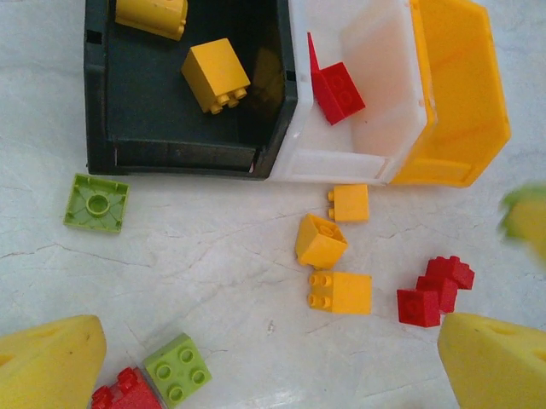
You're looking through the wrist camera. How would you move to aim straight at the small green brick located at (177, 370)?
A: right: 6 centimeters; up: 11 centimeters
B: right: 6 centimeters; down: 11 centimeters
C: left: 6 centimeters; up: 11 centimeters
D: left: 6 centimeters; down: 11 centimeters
D

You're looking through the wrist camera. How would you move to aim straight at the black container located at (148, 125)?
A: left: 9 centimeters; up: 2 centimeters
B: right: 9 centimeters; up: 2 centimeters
A

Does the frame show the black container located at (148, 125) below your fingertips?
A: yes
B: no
B

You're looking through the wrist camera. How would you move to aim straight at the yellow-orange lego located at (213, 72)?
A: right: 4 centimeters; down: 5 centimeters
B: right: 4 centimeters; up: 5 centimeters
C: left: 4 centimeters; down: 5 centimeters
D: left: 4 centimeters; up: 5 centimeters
D

